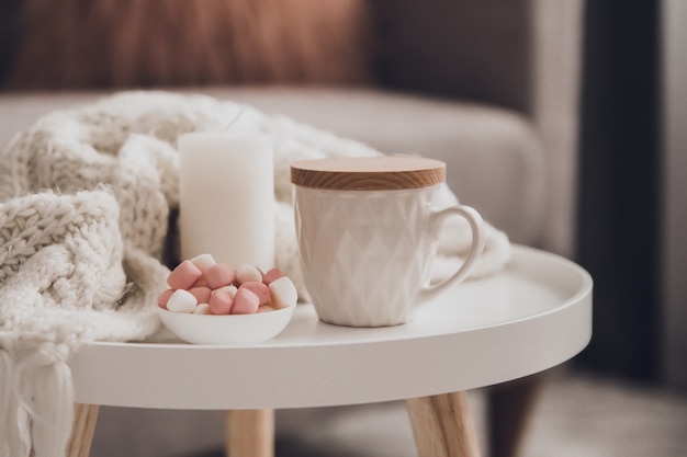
### I need the length of the pile of marshmallows. (in mm)
It's 81 mm long.

### What's the grasp width for the white ceramic mug, in mm?
The white ceramic mug: about 115 mm.

### how far is it the pile of marshmallows at (225, 288) to the white ceramic bowl at (227, 327)
(in mm)
Roughly 28 mm in a straight line.

### Edge to edge, how wide is the white pillar candle, in mm?
About 64 mm.

### Not the pixel distance, the real one: how far is the wooden mug lid at (368, 173) from the white pillar candle at (227, 197), in mm?
Somewhere around 121 mm.

